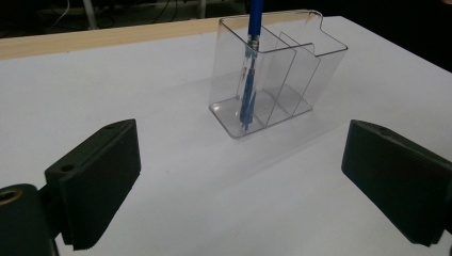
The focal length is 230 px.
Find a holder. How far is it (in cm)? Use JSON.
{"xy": [270, 80], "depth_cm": 20.1}
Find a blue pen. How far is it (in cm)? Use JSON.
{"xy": [246, 109], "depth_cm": 21.9}
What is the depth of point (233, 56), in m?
0.194
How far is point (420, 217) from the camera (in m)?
0.065
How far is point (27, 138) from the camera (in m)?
0.208
